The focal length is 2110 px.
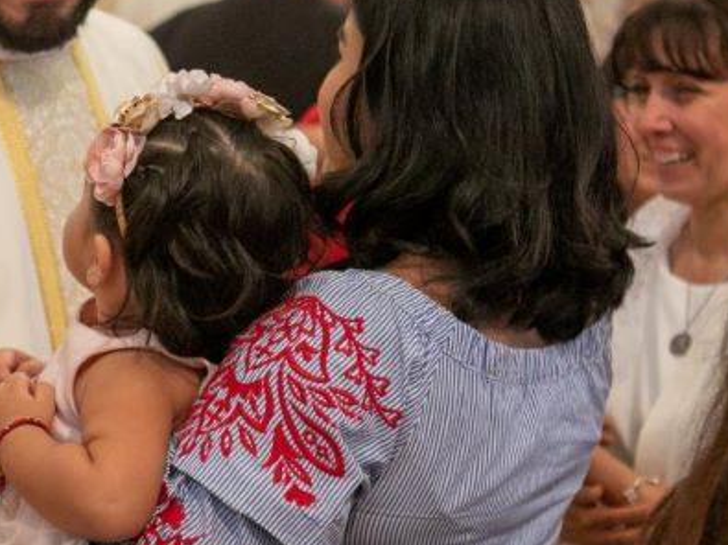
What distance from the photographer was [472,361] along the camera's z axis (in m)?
1.92

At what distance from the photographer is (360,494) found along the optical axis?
1.89 metres

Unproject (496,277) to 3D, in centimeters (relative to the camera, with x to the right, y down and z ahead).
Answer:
(12, 0, 194)

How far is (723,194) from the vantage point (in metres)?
3.13

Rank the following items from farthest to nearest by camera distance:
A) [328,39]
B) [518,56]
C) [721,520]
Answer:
[328,39] > [518,56] > [721,520]

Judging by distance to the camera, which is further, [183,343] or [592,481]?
[592,481]

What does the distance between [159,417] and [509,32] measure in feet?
1.57

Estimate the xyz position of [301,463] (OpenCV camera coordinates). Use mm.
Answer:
(-54, 164, 1821)

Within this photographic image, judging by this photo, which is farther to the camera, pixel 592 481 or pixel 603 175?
pixel 592 481

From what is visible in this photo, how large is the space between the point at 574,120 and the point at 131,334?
1.53 ft

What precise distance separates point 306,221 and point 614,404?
125 cm

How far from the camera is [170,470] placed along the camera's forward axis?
1877mm

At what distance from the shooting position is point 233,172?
1.98m

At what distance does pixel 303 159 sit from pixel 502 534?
410mm

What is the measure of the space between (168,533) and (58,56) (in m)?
1.31

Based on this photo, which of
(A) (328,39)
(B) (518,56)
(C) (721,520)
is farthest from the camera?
(A) (328,39)

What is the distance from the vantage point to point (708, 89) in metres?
3.12

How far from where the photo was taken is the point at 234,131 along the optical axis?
202cm

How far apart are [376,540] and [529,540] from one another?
184 millimetres

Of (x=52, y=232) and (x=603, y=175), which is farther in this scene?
(x=52, y=232)

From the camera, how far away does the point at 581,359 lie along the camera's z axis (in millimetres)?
2043

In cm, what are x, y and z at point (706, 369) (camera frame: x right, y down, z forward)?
(47, 13, 296)

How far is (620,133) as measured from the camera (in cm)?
227
